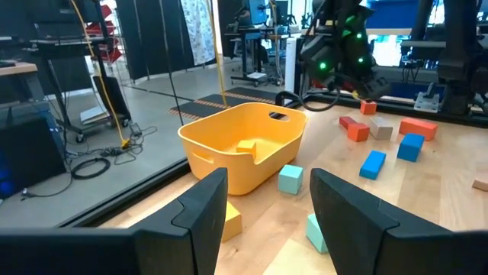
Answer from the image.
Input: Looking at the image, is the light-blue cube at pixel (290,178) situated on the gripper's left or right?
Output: right
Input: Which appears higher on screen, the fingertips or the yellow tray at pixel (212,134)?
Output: the yellow tray at pixel (212,134)
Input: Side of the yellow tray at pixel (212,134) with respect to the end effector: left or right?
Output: left
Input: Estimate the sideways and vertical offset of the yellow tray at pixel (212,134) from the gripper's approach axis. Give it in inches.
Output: 2.9 inches left, 3.5 inches down
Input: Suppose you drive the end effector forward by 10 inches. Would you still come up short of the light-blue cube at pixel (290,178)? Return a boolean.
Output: false
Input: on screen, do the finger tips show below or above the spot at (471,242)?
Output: above
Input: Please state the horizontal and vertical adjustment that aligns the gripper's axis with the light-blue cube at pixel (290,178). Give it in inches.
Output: 2.1 inches right, 4.6 inches down
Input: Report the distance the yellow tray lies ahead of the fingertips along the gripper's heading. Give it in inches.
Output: 13.0 inches
